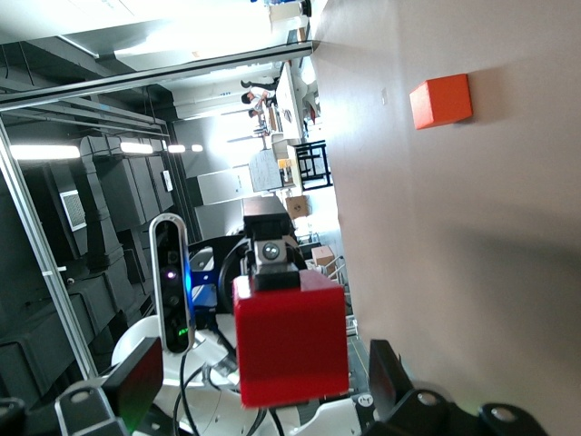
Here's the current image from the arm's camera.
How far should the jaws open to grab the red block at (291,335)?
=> 4.9 centimeters
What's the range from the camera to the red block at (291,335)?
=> 16.0 centimeters
